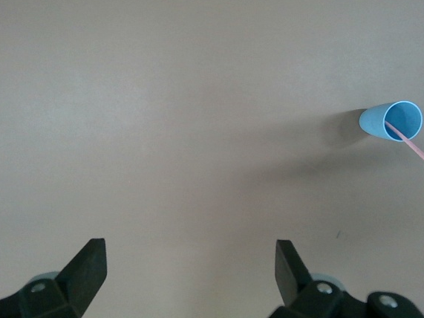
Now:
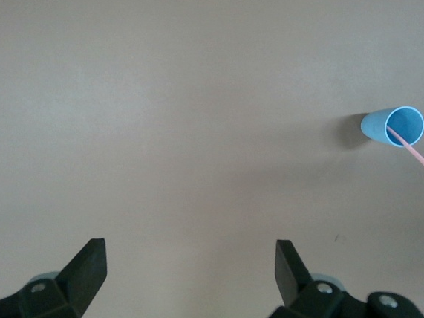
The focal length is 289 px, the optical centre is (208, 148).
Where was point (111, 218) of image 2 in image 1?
[113, 220]
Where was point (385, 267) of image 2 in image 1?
[387, 262]
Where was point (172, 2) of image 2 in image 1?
[167, 3]
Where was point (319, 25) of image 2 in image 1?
[315, 22]
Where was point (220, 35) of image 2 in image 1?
[216, 35]
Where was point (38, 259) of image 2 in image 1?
[41, 264]
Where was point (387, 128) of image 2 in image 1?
[386, 123]
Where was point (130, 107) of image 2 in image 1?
[128, 109]
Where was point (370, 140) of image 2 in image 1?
[369, 135]
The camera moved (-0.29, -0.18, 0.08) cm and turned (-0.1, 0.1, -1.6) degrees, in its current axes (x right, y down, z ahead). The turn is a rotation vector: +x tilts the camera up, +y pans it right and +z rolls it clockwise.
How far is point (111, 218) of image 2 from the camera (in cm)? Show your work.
In image 1: (113, 220)
Lens distortion: small
Corrected for the turn = (113, 220) rotated by (0.1, -0.1, 1.6) degrees = (111, 217)
Disparity in y = 217 − 218 = -1 px, too small to triangulate
Depth by eye ≈ 64.0 cm
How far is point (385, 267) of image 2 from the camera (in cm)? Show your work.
In image 1: (387, 262)
Lens distortion: small
Corrected for the turn = (387, 262) rotated by (0.1, -0.1, 1.6) degrees = (383, 266)
Disparity in x = 383 − 385 = -2 px, too small to triangulate
Depth by eye ≈ 68.3 cm
